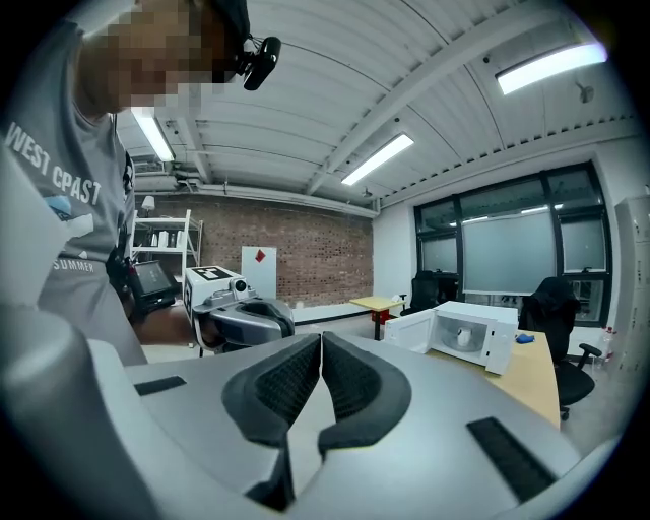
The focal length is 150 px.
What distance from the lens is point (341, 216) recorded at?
12.095 ft

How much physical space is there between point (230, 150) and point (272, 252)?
5.565 ft

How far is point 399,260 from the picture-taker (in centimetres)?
332.4

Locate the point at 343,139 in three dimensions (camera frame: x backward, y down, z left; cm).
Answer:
(-176.5, -157.9, -27.7)

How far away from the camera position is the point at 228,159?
79.56 inches

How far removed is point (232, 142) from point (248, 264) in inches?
70.16

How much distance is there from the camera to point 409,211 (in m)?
3.15

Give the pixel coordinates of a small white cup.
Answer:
[465,337]

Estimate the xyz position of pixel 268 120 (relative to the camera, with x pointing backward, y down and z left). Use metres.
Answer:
(-1.391, -1.602, 0.639)

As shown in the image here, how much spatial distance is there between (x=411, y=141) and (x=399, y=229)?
90.41 inches

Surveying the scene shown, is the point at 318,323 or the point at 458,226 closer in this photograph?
the point at 458,226

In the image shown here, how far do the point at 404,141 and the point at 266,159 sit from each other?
1924 mm

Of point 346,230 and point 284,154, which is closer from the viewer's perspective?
point 284,154

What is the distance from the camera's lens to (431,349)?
28.11 inches

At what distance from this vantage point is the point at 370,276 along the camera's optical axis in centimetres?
398.8

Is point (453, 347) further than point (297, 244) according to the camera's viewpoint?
No

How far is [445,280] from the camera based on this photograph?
8.467ft

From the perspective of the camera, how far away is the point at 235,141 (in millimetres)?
1651
